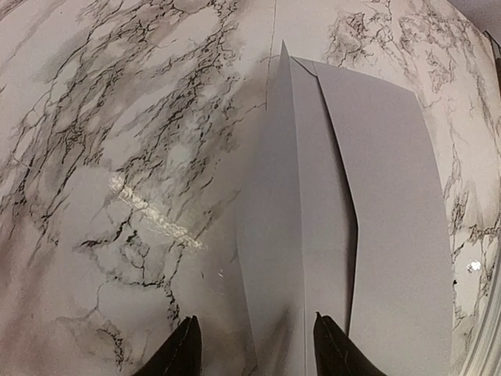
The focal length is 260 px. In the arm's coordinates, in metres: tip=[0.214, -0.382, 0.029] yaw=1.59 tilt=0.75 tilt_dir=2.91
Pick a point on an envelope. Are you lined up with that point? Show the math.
Envelope: pixel (343, 233)
Going straight down, the gripper lands at: (248, 322)
Gap right in the image ≈ 0.050 m
Gap up in the image ≈ 0.042 m
Image right, in the arm's axes = (cos(yaw), sin(yaw)) = (cos(1.59), sin(1.59)) = (-0.019, 1.000)
Image up, in the arm's axes = (-sin(yaw), cos(yaw)) = (-1.000, -0.019)
Move = gap right · image right + gap up · image up = 0.050 · (-0.019, 1.000) + 0.042 · (-1.000, -0.019) = (-0.043, 0.049) m
New position = tip + move = (0.214, -0.382) + (-0.043, 0.049) = (0.171, -0.333) m
Length of the move = √((-0.043)² + 0.049²) = 0.065 m
Lined up (within 0.02 m)? 0.065 ≥ 0.02, so no
